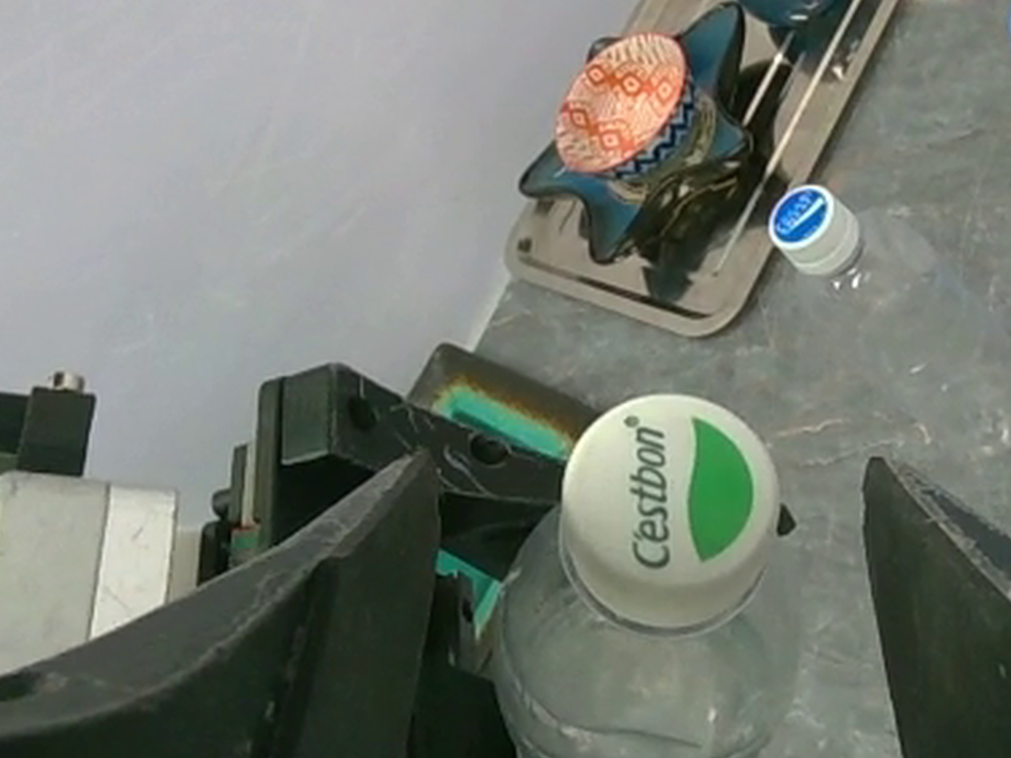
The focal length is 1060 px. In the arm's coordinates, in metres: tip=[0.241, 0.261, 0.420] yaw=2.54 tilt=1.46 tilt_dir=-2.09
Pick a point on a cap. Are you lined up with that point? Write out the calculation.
Cap: at (673, 495)
Spot straight below the gripper: (689, 504)
Offset right in the image ≈ -0.003 m
Offset up in the image ≈ 0.002 m
Image right, in the arm's axes = (cos(yaw), sin(yaw)) = (cos(2.54), sin(2.54)) = (-0.824, 0.566)
Image up, in the arm's axes = (-sin(yaw), cos(yaw)) = (-0.566, -0.824)
Move = offset right × image right + offset up × image up = -0.003 × (-0.824, 0.566) + 0.002 × (-0.566, -0.824) = (0.001, -0.003) m
Goal = tip + move = (0.241, 0.261) + (0.001, -0.003) = (0.242, 0.258) m
Length of the move = √(0.001² + (-0.003)²) = 0.003 m
Lined up (within 0.02 m)? 0.003 < 0.02, so yes
